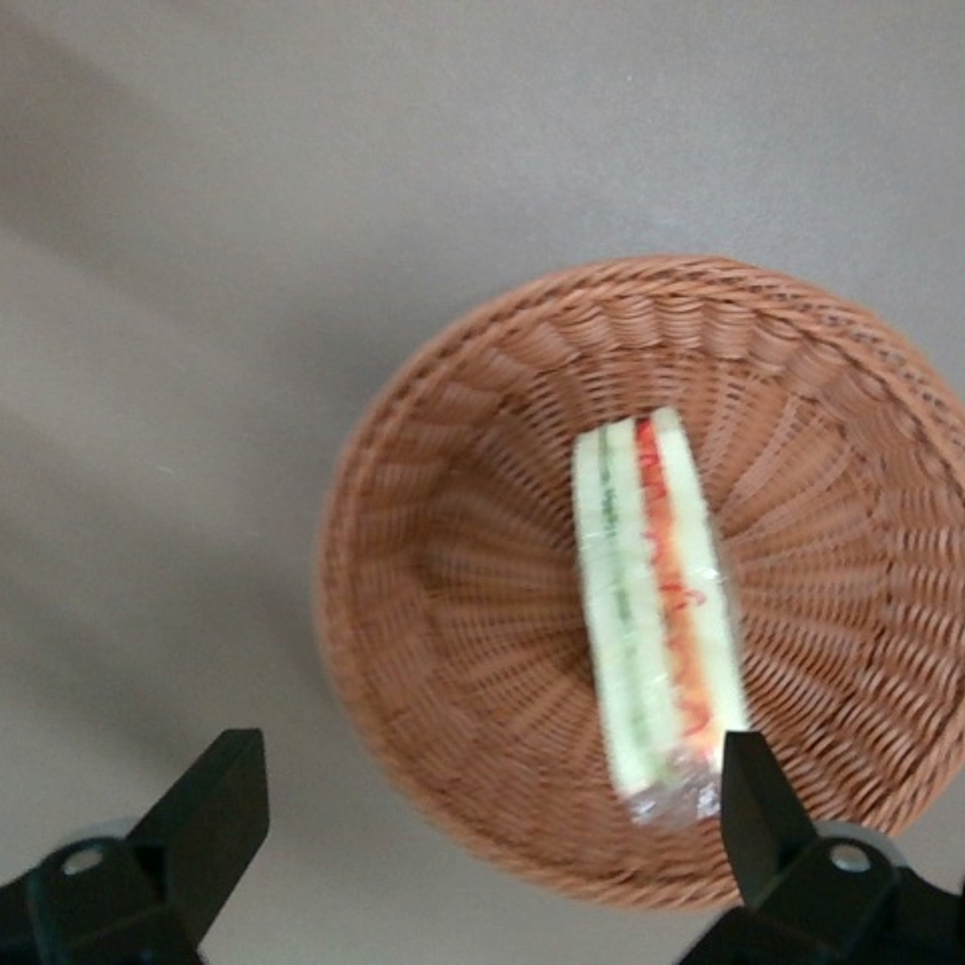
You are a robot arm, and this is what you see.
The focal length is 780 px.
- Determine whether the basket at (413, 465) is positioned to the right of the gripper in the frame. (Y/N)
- N.
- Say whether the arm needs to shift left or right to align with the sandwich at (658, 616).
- The answer is right.
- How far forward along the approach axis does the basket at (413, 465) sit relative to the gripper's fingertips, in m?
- About 0.192 meters along the axis.
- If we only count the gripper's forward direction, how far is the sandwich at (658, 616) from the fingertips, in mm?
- About 120 millimeters along the axis.
